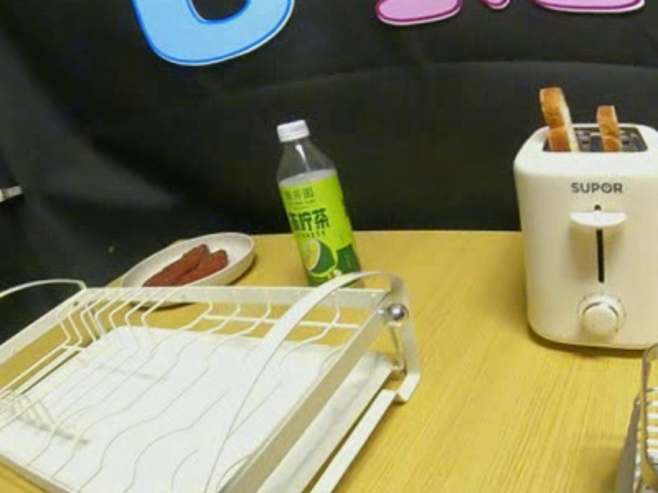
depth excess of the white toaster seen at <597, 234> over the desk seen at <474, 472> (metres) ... 0.061
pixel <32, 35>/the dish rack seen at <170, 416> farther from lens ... pixel <32, 35>
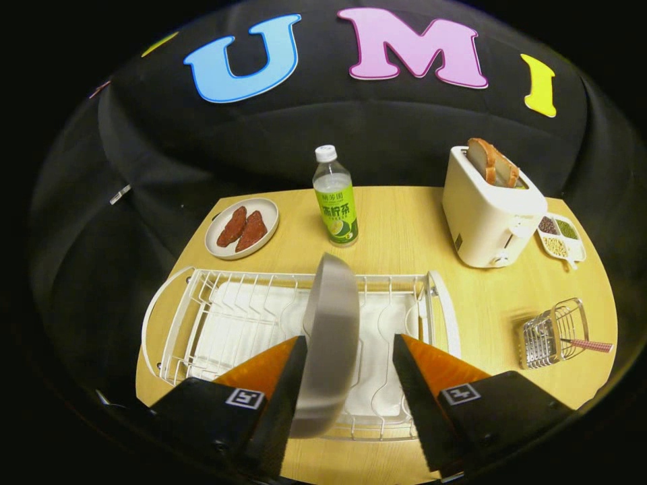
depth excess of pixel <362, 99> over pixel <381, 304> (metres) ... 0.088
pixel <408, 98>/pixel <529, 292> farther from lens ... pixel <408, 98>
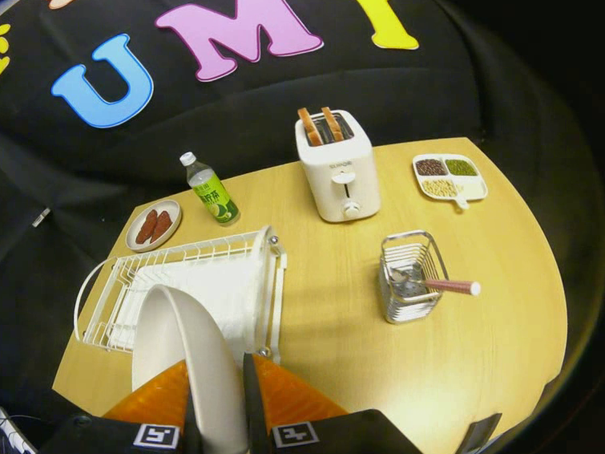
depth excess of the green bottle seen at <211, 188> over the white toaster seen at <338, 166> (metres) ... 0.104
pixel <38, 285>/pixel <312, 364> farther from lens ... pixel <38, 285>
